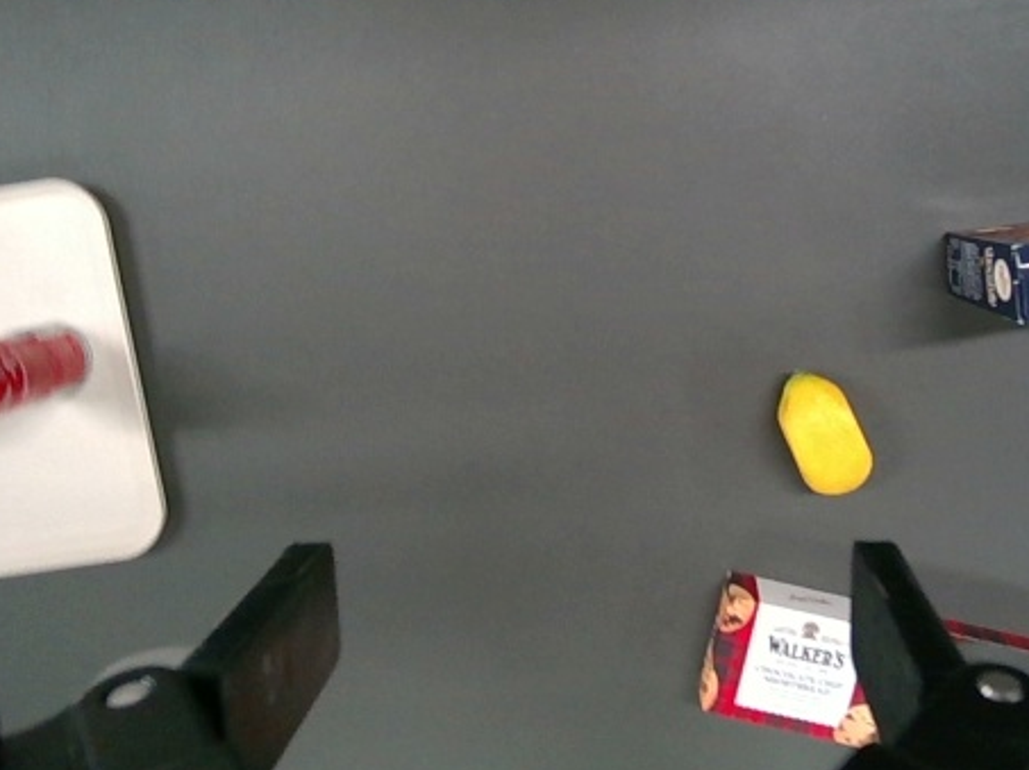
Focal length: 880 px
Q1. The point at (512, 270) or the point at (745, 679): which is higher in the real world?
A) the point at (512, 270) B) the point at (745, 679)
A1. B

